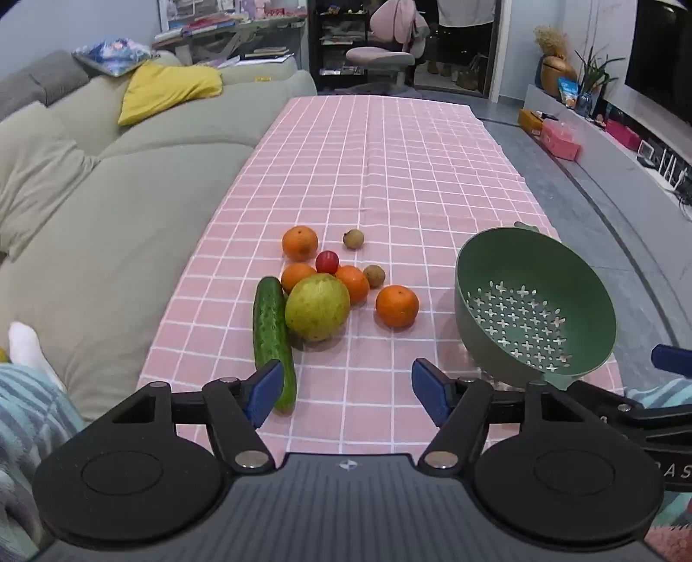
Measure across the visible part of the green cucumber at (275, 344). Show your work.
Physical span ≈ 3.5 cm
Edges: (253, 348), (289, 343)
Apparent span = sqrt((289 - 253)^2 + (348 - 343)^2) = 36 px
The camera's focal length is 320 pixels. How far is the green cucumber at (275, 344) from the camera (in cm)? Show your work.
Depth = focal length * physical span / apparent span = 320 * 3.5 / 36 = 31.1 cm
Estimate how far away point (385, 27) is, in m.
1.712
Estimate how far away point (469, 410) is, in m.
0.076
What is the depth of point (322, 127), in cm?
73.9
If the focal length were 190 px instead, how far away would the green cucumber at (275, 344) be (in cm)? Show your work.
Depth = focal length * physical span / apparent span = 190 * 3.5 / 36 = 18.5 cm
